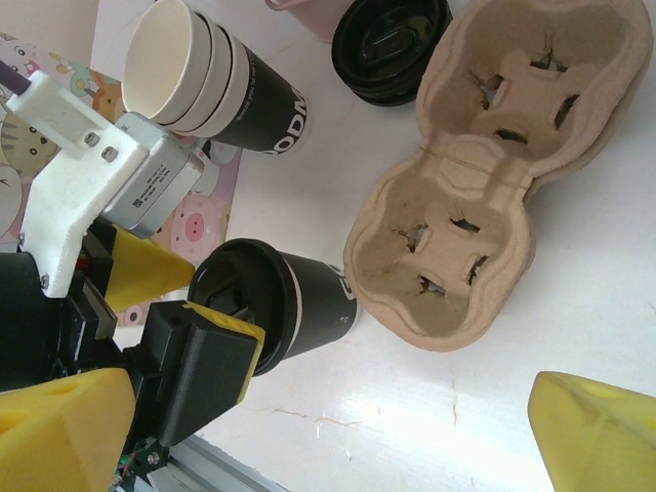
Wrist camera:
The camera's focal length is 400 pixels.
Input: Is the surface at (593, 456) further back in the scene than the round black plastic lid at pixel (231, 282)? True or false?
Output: false
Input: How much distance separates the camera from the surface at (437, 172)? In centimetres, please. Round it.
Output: I'd estimate 24 centimetres.
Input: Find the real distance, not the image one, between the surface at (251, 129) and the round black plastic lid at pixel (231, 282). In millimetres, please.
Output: That's roughly 142 millimetres.
